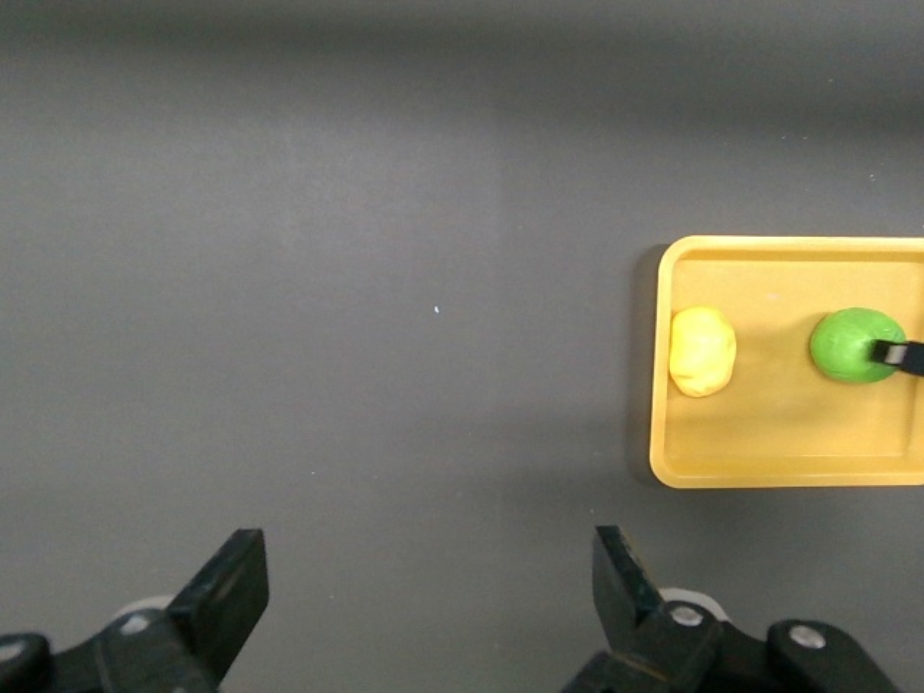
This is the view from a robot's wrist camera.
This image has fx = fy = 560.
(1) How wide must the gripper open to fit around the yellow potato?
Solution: 0.062 m
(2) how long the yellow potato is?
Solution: 0.090 m
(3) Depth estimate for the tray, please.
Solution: 0.606 m
